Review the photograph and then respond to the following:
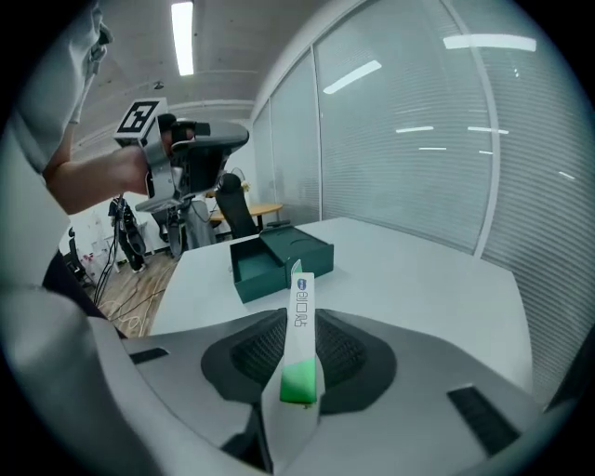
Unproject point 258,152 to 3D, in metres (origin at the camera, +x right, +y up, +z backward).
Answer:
(-0.828, 1.803, -2.563)

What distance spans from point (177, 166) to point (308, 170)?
1.368 metres

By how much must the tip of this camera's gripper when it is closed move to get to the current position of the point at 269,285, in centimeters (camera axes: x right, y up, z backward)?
(-6.1, -5.2, -19.9)

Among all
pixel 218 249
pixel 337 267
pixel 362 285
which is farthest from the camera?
pixel 218 249

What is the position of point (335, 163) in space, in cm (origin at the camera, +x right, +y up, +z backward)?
(28.5, 60.7, -101.8)

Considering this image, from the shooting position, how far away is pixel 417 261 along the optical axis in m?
0.389

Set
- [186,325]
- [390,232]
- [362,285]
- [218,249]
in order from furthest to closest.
[390,232] > [218,249] > [362,285] > [186,325]

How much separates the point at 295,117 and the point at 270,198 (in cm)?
148.3

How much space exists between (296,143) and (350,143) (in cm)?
79.9

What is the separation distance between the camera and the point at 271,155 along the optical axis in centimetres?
208.5

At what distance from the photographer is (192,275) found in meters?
0.389

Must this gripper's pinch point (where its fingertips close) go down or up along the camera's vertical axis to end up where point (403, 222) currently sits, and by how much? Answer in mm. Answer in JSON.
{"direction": "up", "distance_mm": 149}

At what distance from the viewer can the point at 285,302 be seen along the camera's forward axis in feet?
0.948

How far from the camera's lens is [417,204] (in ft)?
1.947

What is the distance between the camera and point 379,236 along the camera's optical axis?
2.046ft

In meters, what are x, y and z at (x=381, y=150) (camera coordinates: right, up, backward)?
(0.485, 0.527, -0.676)

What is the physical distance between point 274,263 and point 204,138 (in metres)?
0.373

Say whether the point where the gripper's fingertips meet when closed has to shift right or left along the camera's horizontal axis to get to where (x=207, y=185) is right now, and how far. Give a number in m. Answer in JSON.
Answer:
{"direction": "left", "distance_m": 0.144}

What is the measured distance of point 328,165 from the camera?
108.5 cm

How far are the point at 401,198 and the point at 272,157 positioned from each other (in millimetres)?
2001

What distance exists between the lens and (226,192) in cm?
103.1

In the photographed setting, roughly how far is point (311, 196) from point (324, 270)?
1.159m

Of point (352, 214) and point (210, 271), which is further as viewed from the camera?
point (352, 214)

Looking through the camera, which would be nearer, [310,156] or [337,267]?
[337,267]

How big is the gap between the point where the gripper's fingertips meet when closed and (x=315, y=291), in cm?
22.9

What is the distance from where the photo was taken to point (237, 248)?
0.488m

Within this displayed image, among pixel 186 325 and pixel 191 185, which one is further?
pixel 186 325
